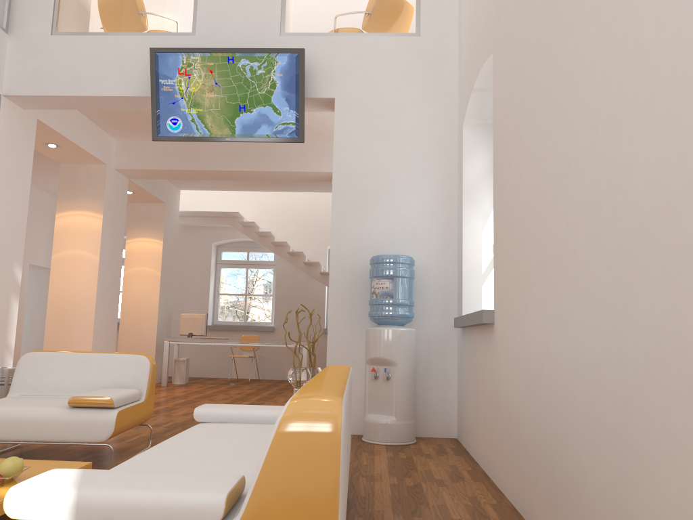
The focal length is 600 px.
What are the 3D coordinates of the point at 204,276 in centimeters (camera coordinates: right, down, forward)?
(-281, 33, 1185)

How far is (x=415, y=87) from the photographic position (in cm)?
548

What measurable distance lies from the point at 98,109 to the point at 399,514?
16.3ft

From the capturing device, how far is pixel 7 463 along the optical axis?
8.40 ft

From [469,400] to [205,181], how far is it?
7011 mm

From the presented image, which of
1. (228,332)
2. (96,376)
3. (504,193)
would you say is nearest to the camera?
(504,193)

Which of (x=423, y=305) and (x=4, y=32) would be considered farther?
(x=4, y=32)

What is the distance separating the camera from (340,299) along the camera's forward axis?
525cm

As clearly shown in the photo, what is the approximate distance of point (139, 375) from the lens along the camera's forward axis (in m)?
4.12

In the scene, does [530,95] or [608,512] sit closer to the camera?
[608,512]

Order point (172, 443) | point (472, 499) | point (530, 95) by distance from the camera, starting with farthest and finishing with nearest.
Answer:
1. point (472, 499)
2. point (530, 95)
3. point (172, 443)

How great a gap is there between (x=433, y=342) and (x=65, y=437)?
9.64 ft

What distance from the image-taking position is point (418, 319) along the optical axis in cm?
520

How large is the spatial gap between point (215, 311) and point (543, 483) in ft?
33.5

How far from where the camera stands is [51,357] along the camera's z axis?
415 centimetres

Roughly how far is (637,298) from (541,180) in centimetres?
109

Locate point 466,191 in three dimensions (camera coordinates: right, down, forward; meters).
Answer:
(1.00, -0.57, 5.02)

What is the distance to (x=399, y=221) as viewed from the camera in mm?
5320

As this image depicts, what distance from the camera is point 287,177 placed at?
825 cm

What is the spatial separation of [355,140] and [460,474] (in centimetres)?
305

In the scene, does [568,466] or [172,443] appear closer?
[568,466]

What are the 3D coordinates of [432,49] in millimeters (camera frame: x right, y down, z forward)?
(794, -1933, 5520)

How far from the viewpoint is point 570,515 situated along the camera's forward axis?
6.99 feet
